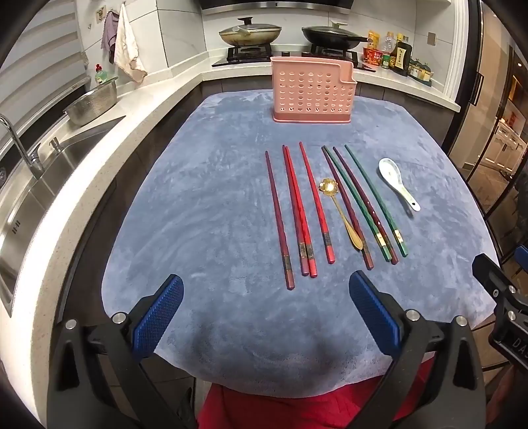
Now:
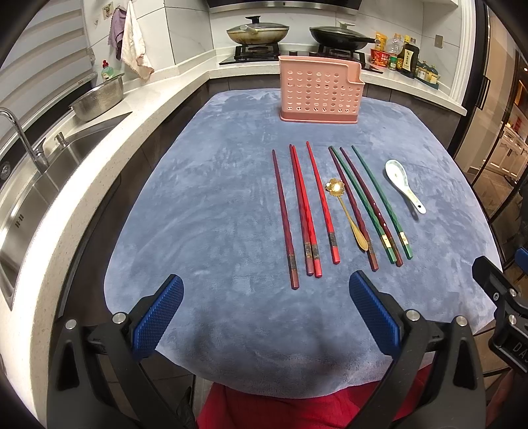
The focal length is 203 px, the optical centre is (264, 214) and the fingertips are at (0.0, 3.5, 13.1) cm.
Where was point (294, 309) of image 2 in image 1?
[291, 308]
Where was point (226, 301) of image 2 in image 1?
[223, 302]
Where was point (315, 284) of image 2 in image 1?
[311, 284]
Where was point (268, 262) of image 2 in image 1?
[264, 263]
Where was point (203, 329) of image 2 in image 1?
[201, 331]
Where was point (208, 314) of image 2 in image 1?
[206, 315]
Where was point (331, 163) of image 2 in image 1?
[324, 163]
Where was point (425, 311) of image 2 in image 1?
[423, 308]
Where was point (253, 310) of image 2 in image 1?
[250, 311]
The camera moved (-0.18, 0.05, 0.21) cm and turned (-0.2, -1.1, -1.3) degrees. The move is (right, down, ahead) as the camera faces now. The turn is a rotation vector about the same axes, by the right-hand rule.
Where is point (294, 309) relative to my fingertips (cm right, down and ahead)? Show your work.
Same point in image 1: (291, 308)
Lens distortion: small
With the camera's turn undone = (291, 308) rotated by (0.2, 1.1, 1.3) degrees = (293, 308)
Shift in x = 293 - 294 = -1 px, too small to triangulate
Estimated depth ≈ 19.3 cm
Right of the camera ≈ 3.1 cm
Down from the camera ≈ 9.8 cm
Offset = (right, down, depth) - fingertips = (3.1, 9.8, 19.3) - (0.0, 3.5, 13.1) = (3.1, 6.3, 6.2) cm
Between the fingers? no
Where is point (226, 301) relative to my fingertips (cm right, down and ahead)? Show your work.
Same point in image 1: (223, 302)
Lens distortion: small
With the camera's turn undone = (223, 302) rotated by (0.2, 1.1, 1.3) degrees = (225, 300)
Shift in x = 225 - 226 = -1 px, too small to triangulate
Estimated depth ≈ 20.2 cm
Right of the camera ≈ -4.1 cm
Down from the camera ≈ 9.4 cm
Offset = (right, down, depth) - fingertips = (-4.1, 9.4, 20.2) - (0.0, 3.5, 13.1) = (-4.1, 5.9, 7.1) cm
Between the fingers? no
